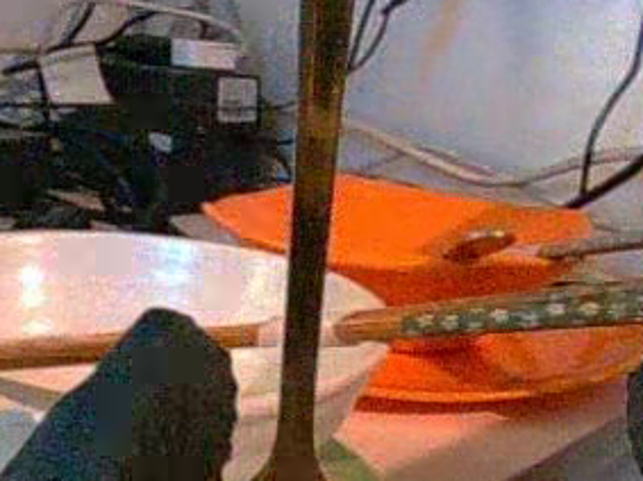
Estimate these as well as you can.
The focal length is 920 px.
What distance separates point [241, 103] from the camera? 71.3cm
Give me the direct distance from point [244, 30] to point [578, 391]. 49.7cm
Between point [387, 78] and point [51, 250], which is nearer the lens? point [51, 250]
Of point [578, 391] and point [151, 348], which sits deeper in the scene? point [578, 391]
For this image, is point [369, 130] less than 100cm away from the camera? yes
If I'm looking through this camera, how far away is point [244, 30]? 79.2cm
